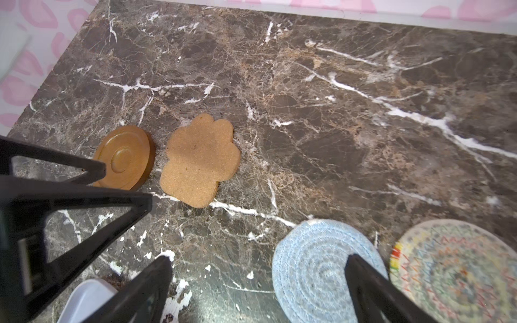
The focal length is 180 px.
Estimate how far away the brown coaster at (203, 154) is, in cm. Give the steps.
True span ≈ 11.7 cm
Edge pixels: (179, 199), (221, 119)
Span in the image = √((221 - 179)² + (199 - 119)²) = 90 px
Depth = focal length × true span / span in the image = 180 × 11.7 / 90 = 23.4 cm
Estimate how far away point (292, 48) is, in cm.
27.2
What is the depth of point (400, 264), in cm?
16.8
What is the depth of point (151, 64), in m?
0.34
